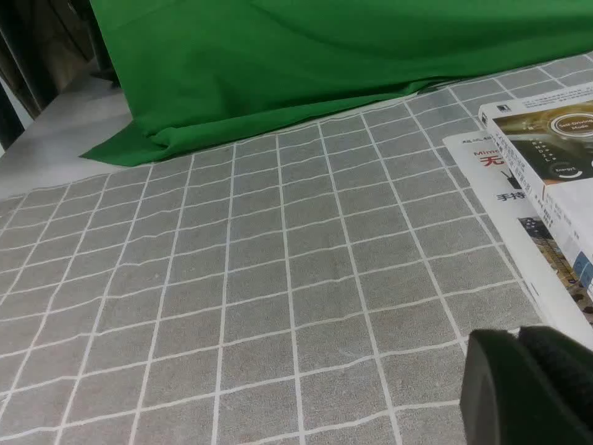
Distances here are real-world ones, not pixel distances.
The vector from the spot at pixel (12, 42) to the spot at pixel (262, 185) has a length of 71.4 centimeters.
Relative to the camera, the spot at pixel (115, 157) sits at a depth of 67.0 centimeters.
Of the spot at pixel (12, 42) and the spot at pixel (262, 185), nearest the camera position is the spot at pixel (262, 185).
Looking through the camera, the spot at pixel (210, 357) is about 34.9 centimeters away.
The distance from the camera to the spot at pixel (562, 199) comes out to 31.8 centimeters.
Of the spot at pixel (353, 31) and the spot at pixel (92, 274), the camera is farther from the spot at pixel (353, 31).
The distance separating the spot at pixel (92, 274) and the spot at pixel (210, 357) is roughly 17.3 centimeters.
